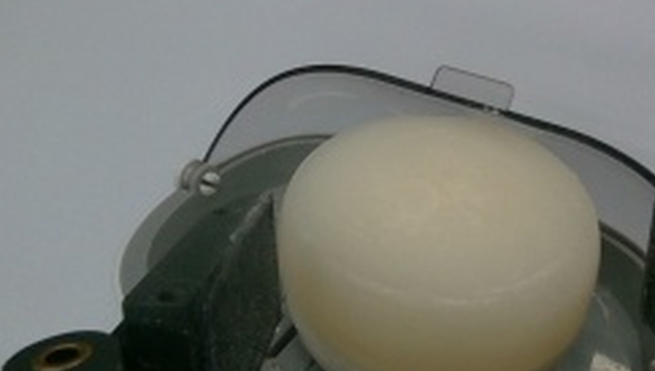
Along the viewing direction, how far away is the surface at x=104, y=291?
Around 22.2 centimeters
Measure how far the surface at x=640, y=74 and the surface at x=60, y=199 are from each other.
Around 22.7 centimeters
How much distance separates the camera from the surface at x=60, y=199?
Around 25.5 centimeters
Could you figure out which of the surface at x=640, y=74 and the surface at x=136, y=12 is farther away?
The surface at x=136, y=12
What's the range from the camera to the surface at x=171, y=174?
Around 24.1 centimeters
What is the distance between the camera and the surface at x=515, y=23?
Around 21.8 centimeters
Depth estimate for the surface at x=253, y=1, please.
Around 27.5 centimeters
